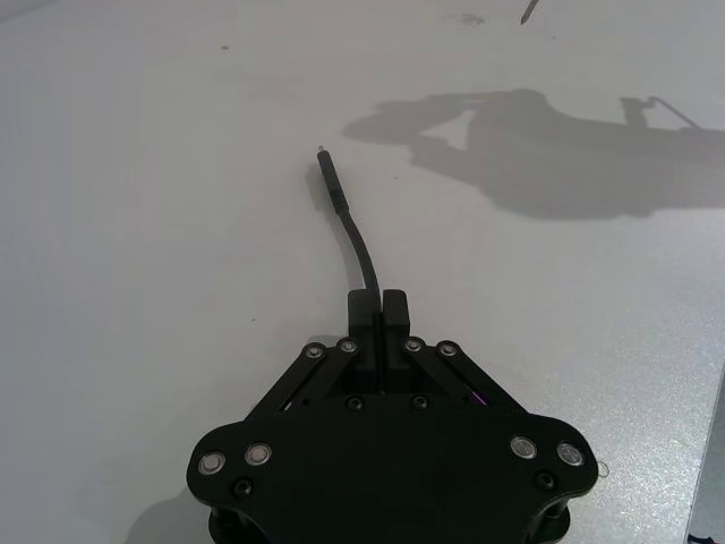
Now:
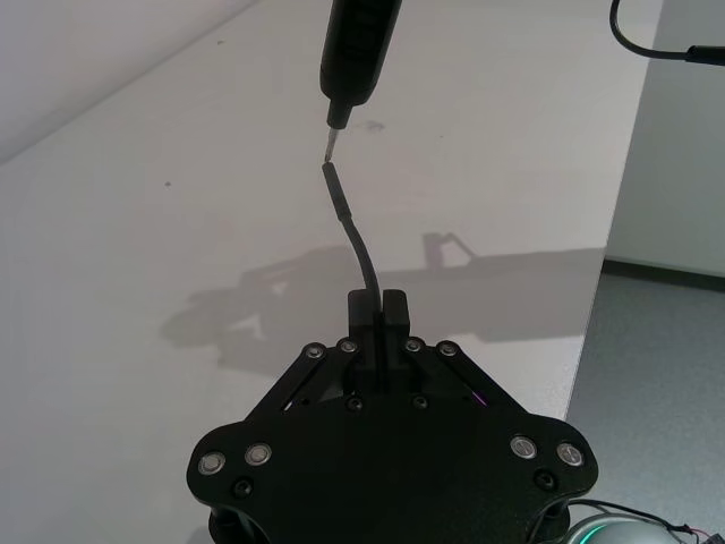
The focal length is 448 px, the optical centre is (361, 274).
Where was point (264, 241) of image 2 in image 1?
[341, 117]
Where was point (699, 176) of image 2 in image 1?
out of view
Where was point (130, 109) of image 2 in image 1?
out of view
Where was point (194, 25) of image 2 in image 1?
out of view
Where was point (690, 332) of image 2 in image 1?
out of view
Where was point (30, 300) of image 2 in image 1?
[66, 145]
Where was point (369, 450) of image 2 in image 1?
on the gripper
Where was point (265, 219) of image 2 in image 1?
[344, 95]
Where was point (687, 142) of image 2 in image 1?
out of view
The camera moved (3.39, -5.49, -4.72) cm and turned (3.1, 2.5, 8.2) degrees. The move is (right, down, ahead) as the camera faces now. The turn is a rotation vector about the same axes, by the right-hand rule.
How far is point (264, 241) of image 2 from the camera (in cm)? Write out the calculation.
Match in image 1: (341, 117)
Lens distortion: small
Without the rotation = (341, 117) rotated by (-3.1, -2.5, -8.2) degrees = (302, 149)
Parallax in y = 149 - 241 = -92 px
Pixels from centre = 149 - 274 = -125 px
Depth = (focal length * move down - pixels from centre * move ahead) / parallax = (448 * (-5.49) - (-125) * (-4.72)) / (-92) = (-2459.52 - 590) / (-92) = -3049.52 / (-92) = 33.1 cm
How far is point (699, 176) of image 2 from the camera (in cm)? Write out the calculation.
Match in image 1: out of view, so can't triangulate
Estimated depth: about 112.3 cm
